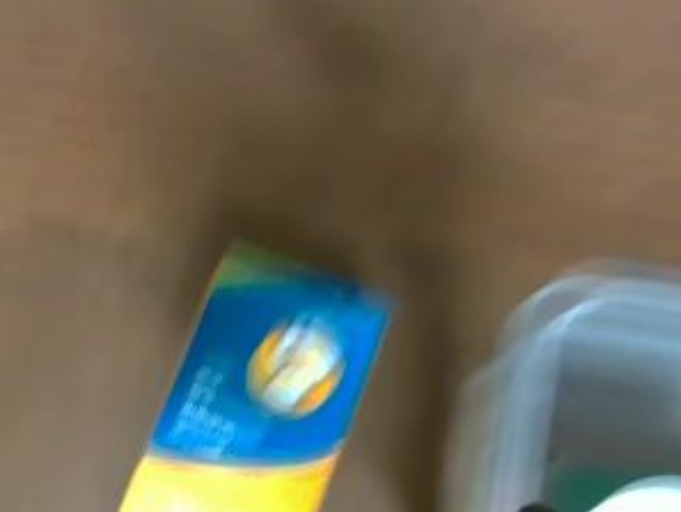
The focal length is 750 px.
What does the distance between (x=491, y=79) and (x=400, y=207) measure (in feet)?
0.213

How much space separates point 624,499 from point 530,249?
0.093 m

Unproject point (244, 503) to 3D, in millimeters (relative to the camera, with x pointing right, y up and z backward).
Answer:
(-29, -75, -221)

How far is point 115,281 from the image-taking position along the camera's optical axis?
0.275 m

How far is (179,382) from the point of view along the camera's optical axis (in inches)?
8.99

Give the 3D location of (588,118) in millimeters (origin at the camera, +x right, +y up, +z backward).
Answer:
(94, 53, -308)

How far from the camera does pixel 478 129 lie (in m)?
0.303

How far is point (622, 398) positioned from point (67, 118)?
0.235 meters

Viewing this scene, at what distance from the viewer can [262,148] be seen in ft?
0.961

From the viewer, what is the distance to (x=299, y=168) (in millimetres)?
292

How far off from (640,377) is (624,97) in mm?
109

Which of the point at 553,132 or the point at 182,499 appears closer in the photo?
the point at 182,499

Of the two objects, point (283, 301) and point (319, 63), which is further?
point (319, 63)

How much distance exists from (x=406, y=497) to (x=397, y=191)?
0.371 ft

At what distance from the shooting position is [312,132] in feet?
0.972

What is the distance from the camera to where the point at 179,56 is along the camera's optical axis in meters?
0.299

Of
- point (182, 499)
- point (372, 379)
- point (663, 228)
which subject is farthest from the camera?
point (663, 228)

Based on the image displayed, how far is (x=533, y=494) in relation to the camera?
0.272 metres

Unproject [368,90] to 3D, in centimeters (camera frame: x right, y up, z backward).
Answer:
(0.9, 6.5, -30.2)

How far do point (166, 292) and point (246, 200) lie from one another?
0.047 m

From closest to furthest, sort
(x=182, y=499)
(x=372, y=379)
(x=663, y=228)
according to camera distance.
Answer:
1. (x=182, y=499)
2. (x=372, y=379)
3. (x=663, y=228)

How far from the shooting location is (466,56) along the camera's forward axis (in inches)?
12.18

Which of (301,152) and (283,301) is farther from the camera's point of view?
(301,152)
